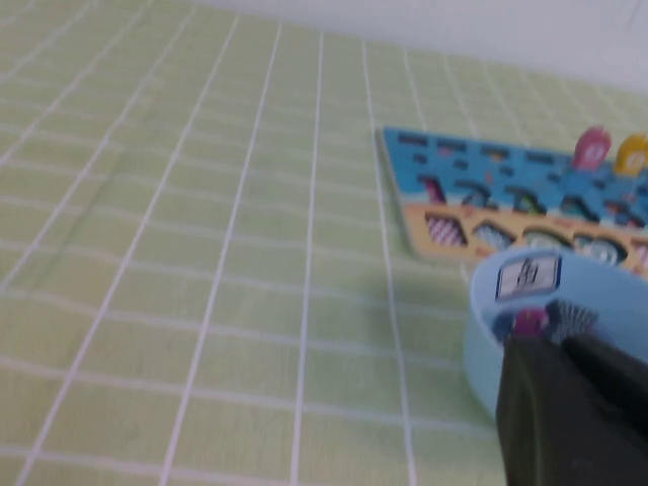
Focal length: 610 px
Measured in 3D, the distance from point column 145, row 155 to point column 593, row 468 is 0.379 m.
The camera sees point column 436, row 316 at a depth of 0.329 m.
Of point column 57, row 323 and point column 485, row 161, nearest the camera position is point column 57, row 323.
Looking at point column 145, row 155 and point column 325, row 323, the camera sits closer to point column 325, row 323.
